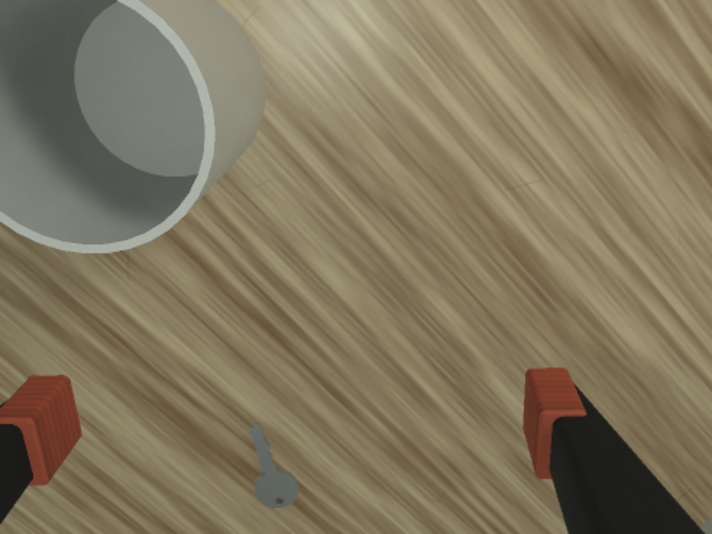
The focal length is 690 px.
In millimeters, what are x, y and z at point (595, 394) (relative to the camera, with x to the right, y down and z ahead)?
(122, 65, 346)

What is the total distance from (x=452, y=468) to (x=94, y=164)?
22.9cm

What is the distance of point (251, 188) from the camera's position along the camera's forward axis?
31.5 centimetres

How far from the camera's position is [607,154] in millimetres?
303

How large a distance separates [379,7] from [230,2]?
0.062 metres

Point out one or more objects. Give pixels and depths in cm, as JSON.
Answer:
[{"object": "key", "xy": [271, 475], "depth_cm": 36.5}, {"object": "mug", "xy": [86, 100], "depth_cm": 29.9}]

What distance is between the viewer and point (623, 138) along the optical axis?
0.300m

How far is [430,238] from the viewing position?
320mm

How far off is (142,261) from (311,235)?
3.17 inches

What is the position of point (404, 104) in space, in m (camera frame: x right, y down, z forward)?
(0.021, -0.071, 0.299)

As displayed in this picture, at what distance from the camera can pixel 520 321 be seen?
333 millimetres

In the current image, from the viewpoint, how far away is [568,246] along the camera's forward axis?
31.9 centimetres

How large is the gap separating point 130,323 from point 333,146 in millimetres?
132

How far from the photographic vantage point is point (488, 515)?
1.230 feet

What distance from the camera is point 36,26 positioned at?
24.4cm
